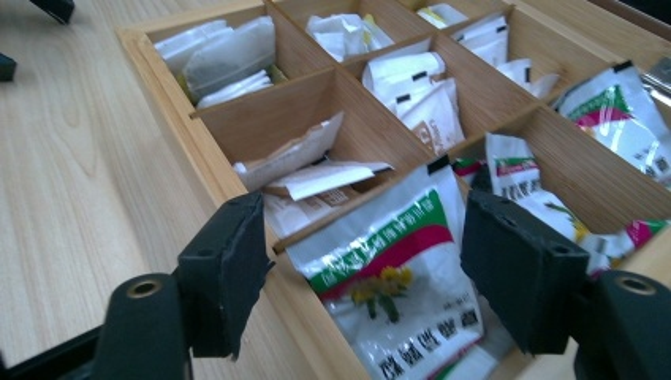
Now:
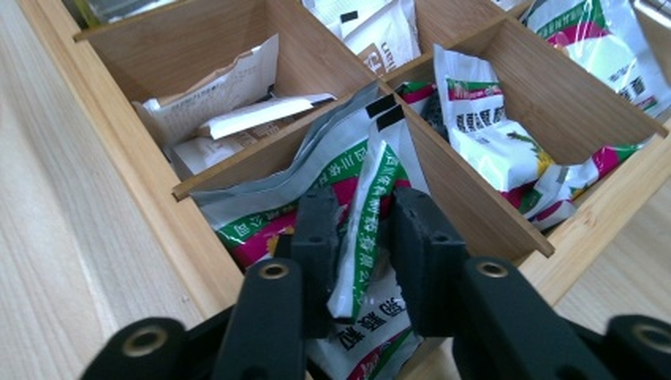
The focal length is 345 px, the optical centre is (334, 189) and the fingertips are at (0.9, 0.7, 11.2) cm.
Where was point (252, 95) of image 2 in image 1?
[312, 159]
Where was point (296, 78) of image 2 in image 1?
[354, 147]
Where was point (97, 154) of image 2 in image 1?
[173, 203]
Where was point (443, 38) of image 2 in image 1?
[483, 118]
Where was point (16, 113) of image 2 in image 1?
[108, 165]
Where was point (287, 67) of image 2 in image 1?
[346, 137]
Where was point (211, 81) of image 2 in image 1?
[287, 149]
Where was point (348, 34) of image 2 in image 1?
[404, 113]
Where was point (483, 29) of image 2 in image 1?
[521, 114]
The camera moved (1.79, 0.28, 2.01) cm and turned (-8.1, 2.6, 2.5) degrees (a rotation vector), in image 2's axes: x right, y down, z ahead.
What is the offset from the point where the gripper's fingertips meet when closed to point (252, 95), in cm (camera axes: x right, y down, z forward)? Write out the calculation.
Match in image 1: (312, 159)
Lens distortion: small
With the camera's turn undone = (312, 159) rotated by (8.1, -2.6, -2.5) degrees = (293, 110)
Parallax in x = 293 − 252 = 41 px
Pixels from centre = 293 − 334 = -41 px
Depth = (focal length × move right − pixels from centre × move ahead) ÷ parallax = (345 × 1.79 − (-41) × 2.01) ÷ 41 = (617.55 − (-82.41)) ÷ 41 = 699.96 ÷ 41 = 17.1 cm
Right of the camera = (x − centre x) × depth ÷ focal length = (252 − 334) × 17.1 ÷ 345 = -4.1 cm
Down from the camera = (y − centre y) × depth ÷ focal length = (95 − 189) × 17.1 ÷ 345 = -4.7 cm
From the fingertips = (right, down, depth) − fingertips = (-4.1, -4.7, 17.1) − (0.9, 0.7, 11.2) = (-5.0, -5.4, 5.9) cm
Between the fingers? no
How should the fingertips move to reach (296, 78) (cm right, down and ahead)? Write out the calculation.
Match in image 1: (354, 147)
Lens distortion: small
With the camera's turn undone = (354, 147) rotated by (8.1, -2.6, -2.5) degrees = (336, 96)
Parallax in x = 336 − 296 = 40 px
Pixels from centre = 336 − 334 = 2 px
Depth = (focal length × move right − pixels from centre × move ahead) ÷ parallax = (345 × 1.79 − 2 × 2.01) ÷ 40 = (617.55 − 4.02) ÷ 40 = 613.53 ÷ 40 = 15.3 cm
Right of the camera = (x − centre x) × depth ÷ focal length = (296 − 334) × 15.3 ÷ 345 = -1.7 cm
Down from the camera = (y − centre y) × depth ÷ focal length = (78 − 189) × 15.3 ÷ 345 = -4.9 cm
From the fingertips = (right, down, depth) − fingertips = (-1.7, -4.9, 15.3) − (0.9, 0.7, 11.2) = (-2.6, -5.6, 4.1) cm
Between the fingers? no
